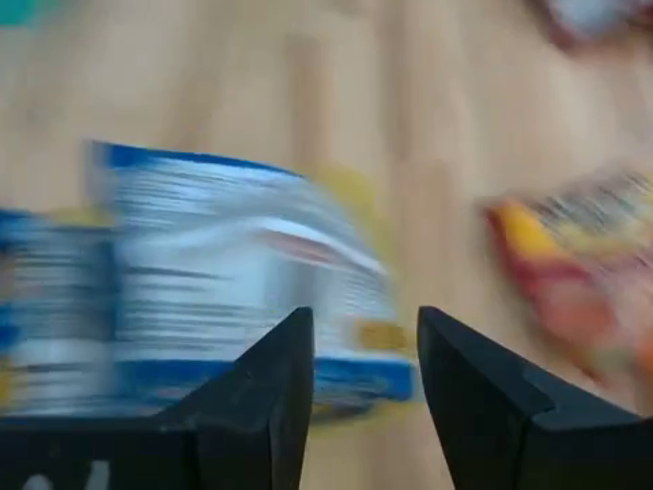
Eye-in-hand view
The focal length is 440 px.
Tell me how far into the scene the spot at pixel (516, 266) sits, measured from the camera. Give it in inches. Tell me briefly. Close to 10.8 inches.
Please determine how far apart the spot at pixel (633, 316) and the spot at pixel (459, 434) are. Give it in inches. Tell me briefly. It comes to 8.8 inches.
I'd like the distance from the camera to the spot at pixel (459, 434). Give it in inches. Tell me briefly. It's about 3.2 inches away.
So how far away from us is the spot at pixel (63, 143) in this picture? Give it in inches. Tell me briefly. 12.6 inches.
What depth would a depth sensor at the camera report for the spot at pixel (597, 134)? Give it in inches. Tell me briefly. Depth: 13.3 inches.
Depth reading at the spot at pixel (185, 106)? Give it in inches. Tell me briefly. It's about 13.4 inches away.
